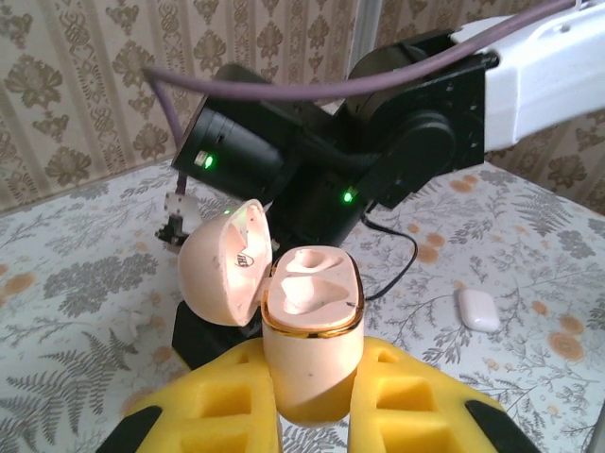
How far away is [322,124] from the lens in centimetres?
22.0

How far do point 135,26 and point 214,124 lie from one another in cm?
49.6

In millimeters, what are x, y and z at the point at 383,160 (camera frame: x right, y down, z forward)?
(39, -34, 186)

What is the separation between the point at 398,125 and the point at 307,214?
0.077 metres

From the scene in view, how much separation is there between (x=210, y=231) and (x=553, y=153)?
0.840 meters

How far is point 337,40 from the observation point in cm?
88.1

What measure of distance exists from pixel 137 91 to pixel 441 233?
553 mm

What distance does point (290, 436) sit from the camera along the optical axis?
1.127 feet

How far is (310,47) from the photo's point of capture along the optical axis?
833 millimetres

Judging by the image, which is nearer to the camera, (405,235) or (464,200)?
(405,235)

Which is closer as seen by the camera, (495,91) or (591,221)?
(495,91)

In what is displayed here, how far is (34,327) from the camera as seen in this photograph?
403mm

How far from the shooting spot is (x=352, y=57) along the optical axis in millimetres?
939

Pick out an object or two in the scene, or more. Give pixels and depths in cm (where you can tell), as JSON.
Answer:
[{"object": "earbud", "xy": [477, 309], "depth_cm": 45.1}, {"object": "pale pink charging case", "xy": [312, 364], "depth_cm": 7.0}, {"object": "thin black cable", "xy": [415, 250]}]

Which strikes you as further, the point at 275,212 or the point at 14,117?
the point at 14,117

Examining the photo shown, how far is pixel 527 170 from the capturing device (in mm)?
778

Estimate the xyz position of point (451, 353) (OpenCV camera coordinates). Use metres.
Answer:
(0.168, 0.146, 0.423)

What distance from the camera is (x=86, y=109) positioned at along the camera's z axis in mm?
572
